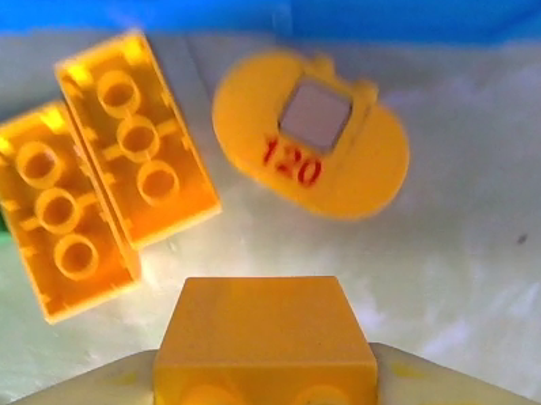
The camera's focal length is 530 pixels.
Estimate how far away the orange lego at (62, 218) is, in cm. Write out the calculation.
Physical span ≈ 6.5 cm
Endpoints: (20, 117), (98, 302)
Span in the image = sqrt((98 - 20)^2 + (302 - 117)^2) = 201 px
Depth = focal length * physical span / span in the image = 530 * 6.5 / 201 = 17.1 cm
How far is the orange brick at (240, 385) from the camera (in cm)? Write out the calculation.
Physical span ≈ 3.2 cm
Endpoints: (154, 385), (375, 385)
Span in the image = 375 - 154 = 221 px
Depth = focal length * physical span / span in the image = 530 * 3.2 / 221 = 7.7 cm
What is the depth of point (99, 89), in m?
0.173
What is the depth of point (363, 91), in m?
0.164
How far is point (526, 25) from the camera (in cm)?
15.2
